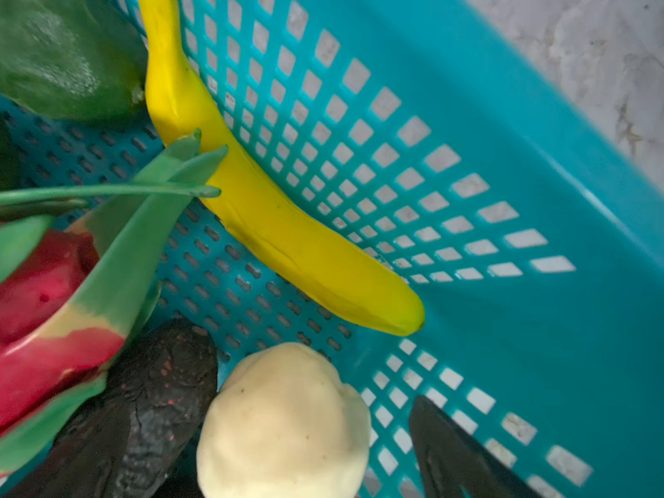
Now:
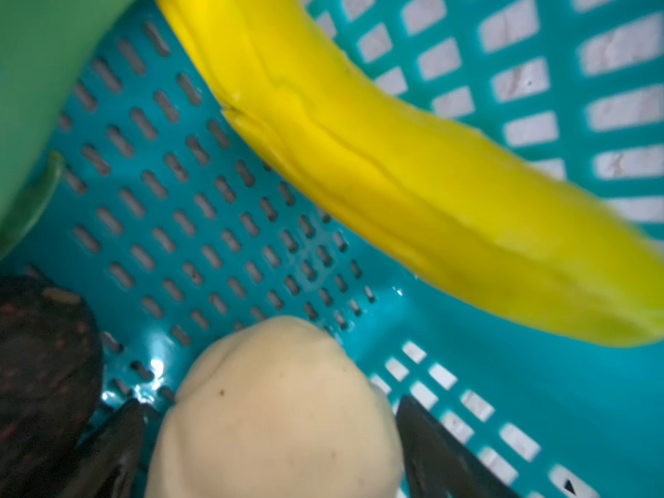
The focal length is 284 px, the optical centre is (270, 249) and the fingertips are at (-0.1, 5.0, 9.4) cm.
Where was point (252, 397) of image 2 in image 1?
[258, 394]
